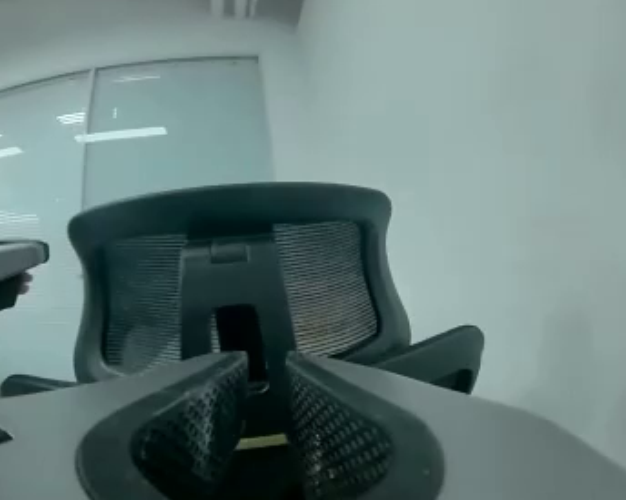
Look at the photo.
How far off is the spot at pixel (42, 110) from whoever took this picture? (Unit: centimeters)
103.4 cm.
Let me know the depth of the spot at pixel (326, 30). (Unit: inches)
43.6 in.
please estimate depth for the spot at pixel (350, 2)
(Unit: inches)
33.7 in.
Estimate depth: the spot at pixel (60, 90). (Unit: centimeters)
106.4 cm.
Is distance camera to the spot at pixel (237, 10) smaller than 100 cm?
No.
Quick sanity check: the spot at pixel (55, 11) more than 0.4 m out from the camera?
Yes.
